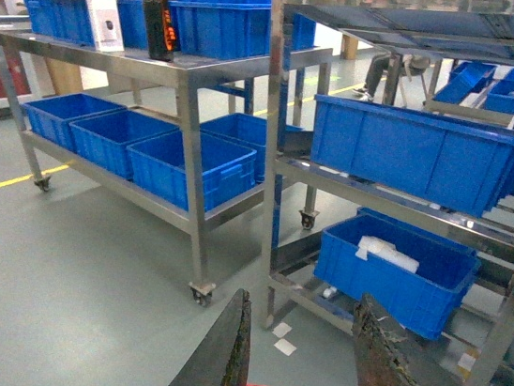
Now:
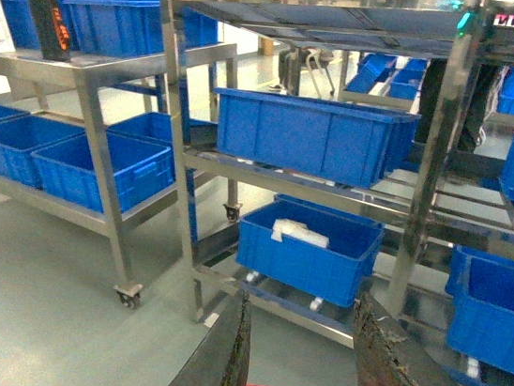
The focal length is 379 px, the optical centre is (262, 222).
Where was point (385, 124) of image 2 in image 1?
[512, 147]
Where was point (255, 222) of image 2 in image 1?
[339, 236]
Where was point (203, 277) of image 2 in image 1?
[277, 285]
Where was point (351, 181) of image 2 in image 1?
[460, 206]
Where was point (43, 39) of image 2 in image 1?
[152, 40]
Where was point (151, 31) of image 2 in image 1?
[252, 34]
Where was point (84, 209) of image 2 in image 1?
[169, 205]
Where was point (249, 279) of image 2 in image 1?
[326, 294]
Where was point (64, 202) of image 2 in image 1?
[151, 196]
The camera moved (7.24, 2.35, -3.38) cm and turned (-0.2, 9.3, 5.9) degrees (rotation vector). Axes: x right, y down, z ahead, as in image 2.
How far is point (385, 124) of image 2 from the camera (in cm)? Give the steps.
Match in image 1: (512, 147)
Lens distortion: small
With the camera's turn undone = (512, 147) rotated by (0.2, -9.3, -5.9) degrees = (424, 132)
Shift in x = 424 - 385 = 39 px
Pixels from centre = 424 - 262 = 162 px
Depth = (focal length * move right - pixels from centre * move ahead) / shift = (379 * 7.24 - 162 * (-3.38)) / 39 = (2743.96 - (-547.56)) / 39 = 3291.52 / 39 = 84.4 cm
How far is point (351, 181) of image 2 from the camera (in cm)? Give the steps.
Match in image 1: (460, 206)
Lens distortion: small
With the camera's turn undone = (460, 206) rotated by (0.2, -9.3, -5.9) degrees = (385, 190)
Shift in x = 385 - 351 = 34 px
Pixels from centre = 385 - 262 = 123 px
Depth = (focal length * move right - pixels from centre * move ahead) / shift = (379 * 7.24 - 123 * (-3.38)) / 34 = (2743.96 - (-415.74)) / 34 = 3159.7 / 34 = 92.9 cm
